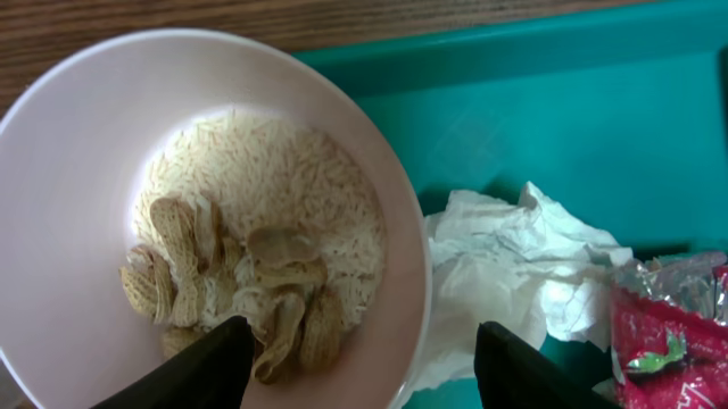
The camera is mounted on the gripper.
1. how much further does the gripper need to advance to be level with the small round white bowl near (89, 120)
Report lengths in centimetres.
about 3.1 centimetres
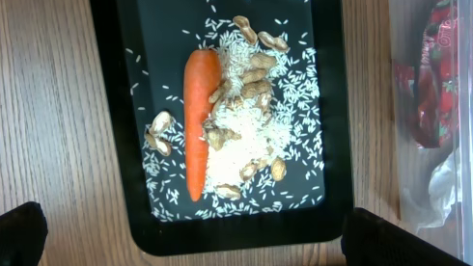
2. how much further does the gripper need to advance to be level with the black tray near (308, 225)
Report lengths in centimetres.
about 14.3 centimetres
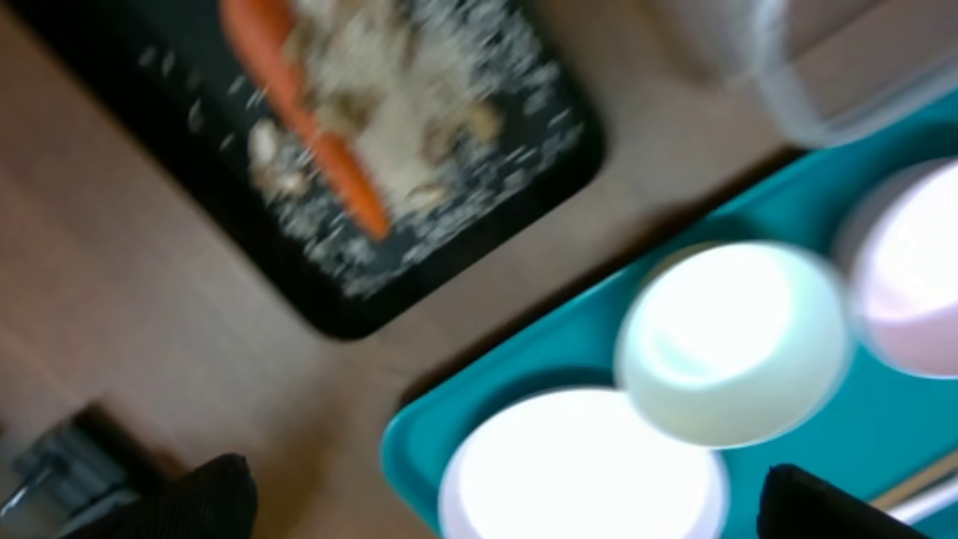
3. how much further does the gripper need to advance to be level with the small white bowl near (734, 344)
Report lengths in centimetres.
about 20.6 centimetres
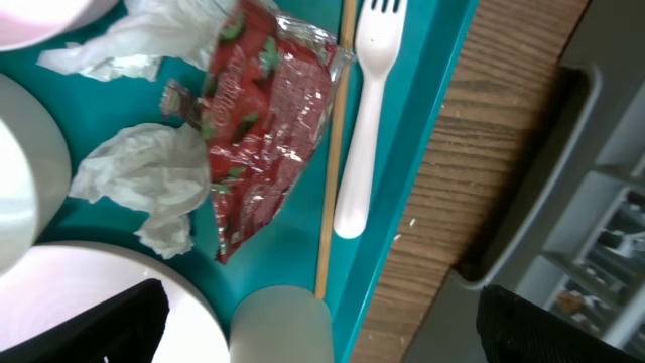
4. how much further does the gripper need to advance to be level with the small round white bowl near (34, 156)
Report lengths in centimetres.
about 6.6 centimetres
